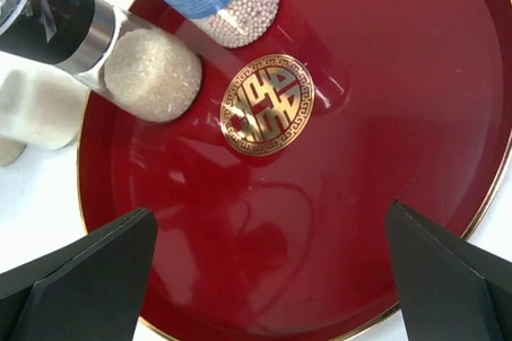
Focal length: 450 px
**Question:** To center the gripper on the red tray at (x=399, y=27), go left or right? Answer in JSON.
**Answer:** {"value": "right"}

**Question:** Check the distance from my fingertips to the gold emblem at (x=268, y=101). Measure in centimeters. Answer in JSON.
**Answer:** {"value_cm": 15.0}

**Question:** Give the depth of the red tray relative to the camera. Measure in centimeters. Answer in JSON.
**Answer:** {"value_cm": 25.7}

